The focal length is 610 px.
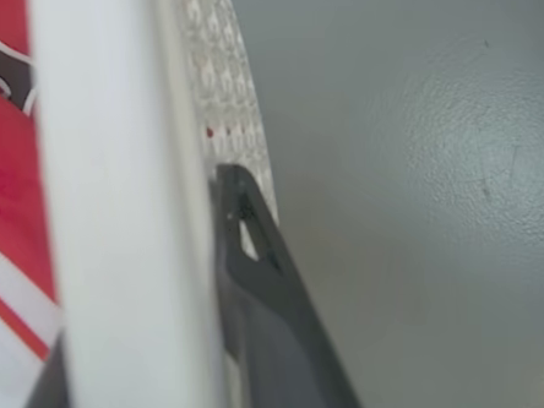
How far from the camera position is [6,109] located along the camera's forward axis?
161 millimetres

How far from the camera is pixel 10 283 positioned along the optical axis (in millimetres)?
151

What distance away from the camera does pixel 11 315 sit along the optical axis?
14.9 centimetres

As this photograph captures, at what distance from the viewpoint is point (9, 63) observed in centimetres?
16.7
